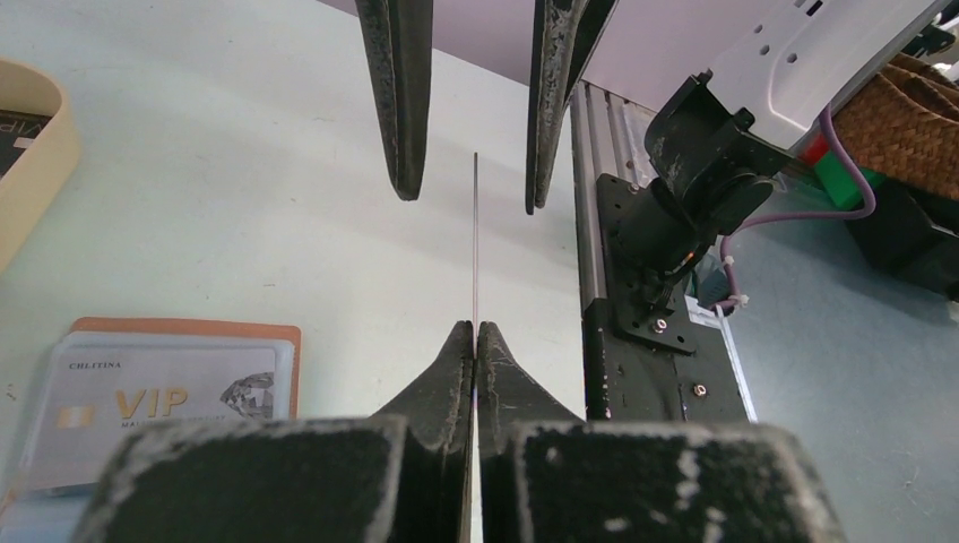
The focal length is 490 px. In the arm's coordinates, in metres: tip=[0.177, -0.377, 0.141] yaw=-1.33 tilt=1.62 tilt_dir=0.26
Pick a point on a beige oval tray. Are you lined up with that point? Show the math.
Beige oval tray: pixel (31, 93)
Going straight down, the gripper lands at: (389, 481)
Gap right in the image ≈ -0.238 m
Gap up in the image ≈ 0.173 m
Image right, in the arm's axes = (cos(yaw), sin(yaw)) = (cos(-1.33), sin(-1.33)) = (0.238, -0.971)
Image up, in the arm's axes = (-sin(yaw), cos(yaw)) = (0.971, 0.238)
Move = gap right × image right + gap up × image up = -0.238 × (0.238, -0.971) + 0.173 × (0.971, 0.238) = (0.111, 0.272) m
New position = tip + move = (0.177, -0.377) + (0.111, 0.272) = (0.288, -0.105) m
Distance to move = √(0.111² + 0.272²) = 0.294 m
Lined up (within 0.02 m)? 0.294 ≥ 0.02, so no
